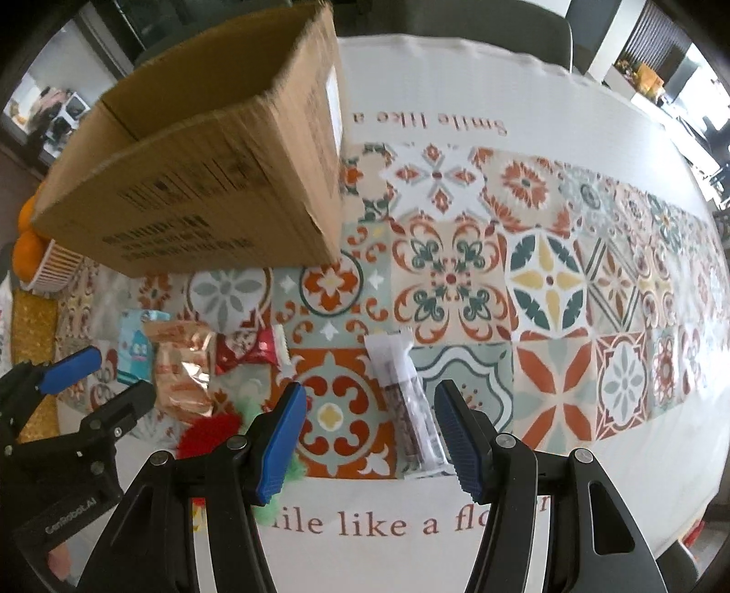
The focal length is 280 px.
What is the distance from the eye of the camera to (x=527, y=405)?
18.6 centimetres

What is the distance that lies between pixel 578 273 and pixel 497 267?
0.088 metres

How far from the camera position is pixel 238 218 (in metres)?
0.129

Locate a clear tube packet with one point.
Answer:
(411, 411)

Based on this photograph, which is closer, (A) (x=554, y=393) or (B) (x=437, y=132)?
(A) (x=554, y=393)

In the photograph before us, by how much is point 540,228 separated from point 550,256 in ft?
0.089

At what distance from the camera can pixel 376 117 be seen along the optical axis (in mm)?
244

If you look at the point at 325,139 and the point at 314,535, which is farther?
the point at 314,535

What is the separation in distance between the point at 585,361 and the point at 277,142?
0.865 ft

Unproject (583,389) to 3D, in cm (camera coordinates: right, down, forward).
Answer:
(18.4, 6.5, 18.4)

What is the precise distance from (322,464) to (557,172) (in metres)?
0.356

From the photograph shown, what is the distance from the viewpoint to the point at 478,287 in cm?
20.4

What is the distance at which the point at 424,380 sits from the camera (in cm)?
19.4

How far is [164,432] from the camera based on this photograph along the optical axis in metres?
0.195

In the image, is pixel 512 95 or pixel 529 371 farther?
pixel 512 95

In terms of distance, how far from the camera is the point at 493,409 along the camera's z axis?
18.7 cm

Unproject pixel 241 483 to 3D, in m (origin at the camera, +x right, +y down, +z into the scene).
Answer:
(-0.036, 0.048, 0.063)

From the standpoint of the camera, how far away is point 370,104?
0.249 meters
